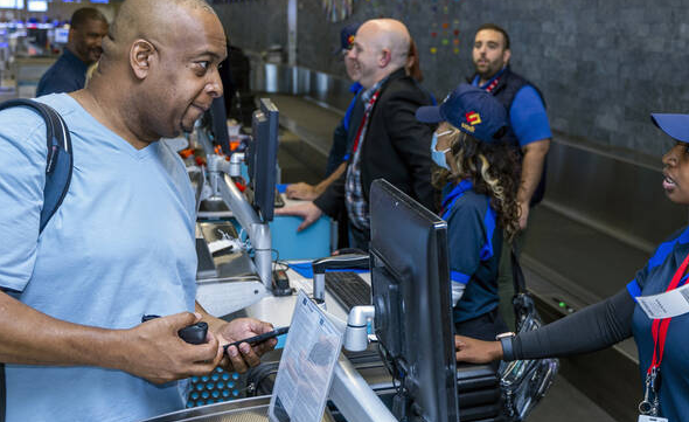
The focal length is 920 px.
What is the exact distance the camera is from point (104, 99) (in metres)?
1.54

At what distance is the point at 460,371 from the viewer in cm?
225

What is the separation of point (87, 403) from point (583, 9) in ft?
21.4

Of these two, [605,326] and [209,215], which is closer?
[605,326]

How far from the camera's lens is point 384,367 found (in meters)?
2.39

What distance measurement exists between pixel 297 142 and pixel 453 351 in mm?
11116

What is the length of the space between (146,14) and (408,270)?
581mm

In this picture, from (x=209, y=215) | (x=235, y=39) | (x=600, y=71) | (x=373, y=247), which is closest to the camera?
(x=373, y=247)

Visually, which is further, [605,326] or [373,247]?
[605,326]

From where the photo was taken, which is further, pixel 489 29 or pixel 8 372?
pixel 489 29

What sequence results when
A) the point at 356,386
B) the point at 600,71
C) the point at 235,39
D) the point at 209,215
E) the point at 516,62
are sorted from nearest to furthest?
the point at 356,386 → the point at 209,215 → the point at 600,71 → the point at 516,62 → the point at 235,39

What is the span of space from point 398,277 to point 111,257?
1.48ft

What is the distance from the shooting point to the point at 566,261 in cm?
573

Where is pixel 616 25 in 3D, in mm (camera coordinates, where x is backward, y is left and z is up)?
(-6804, -2080, 1426)

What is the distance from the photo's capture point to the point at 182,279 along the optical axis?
5.17 ft

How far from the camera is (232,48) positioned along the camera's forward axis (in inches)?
414

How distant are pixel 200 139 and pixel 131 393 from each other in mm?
4259

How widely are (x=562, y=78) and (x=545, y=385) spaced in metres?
5.70

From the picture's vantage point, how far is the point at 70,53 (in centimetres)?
524

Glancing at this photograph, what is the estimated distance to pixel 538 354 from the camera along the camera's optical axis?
208 centimetres

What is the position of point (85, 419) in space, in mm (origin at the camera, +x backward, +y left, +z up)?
(-1522, 403, -327)

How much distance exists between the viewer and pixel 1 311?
136cm

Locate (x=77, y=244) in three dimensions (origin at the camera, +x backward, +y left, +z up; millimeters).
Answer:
(-1433, 394, -49)
